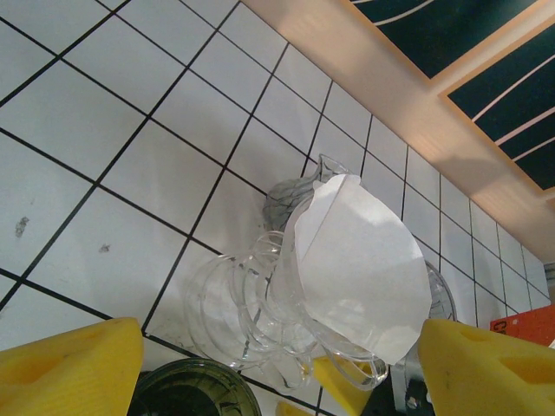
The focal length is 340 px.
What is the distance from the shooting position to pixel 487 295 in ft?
2.059

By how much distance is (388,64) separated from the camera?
1.844 ft

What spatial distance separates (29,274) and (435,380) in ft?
0.955

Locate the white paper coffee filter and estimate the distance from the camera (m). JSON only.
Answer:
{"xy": [364, 260], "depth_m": 0.236}

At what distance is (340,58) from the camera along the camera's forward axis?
57.5cm

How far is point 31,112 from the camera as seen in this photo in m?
0.307

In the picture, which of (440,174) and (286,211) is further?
(440,174)

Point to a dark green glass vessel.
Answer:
(186, 390)

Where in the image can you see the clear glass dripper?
[243, 312]

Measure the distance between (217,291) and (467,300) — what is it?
0.466 meters

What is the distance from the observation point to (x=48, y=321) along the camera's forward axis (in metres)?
0.258

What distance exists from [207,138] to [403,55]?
1.166ft

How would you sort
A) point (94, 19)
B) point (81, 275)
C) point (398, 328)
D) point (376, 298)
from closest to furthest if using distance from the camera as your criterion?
1. point (398, 328)
2. point (376, 298)
3. point (81, 275)
4. point (94, 19)

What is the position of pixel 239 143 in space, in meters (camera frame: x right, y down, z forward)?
(-0.045, -0.084, 0.432)

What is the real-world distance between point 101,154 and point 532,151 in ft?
2.285

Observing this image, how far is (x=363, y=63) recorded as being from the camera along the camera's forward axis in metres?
0.571

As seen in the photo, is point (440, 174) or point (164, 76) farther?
point (440, 174)

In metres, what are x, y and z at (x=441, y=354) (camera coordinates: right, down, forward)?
(0.040, 0.035, 0.082)

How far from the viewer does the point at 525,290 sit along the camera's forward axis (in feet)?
2.363

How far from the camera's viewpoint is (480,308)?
60.0 centimetres
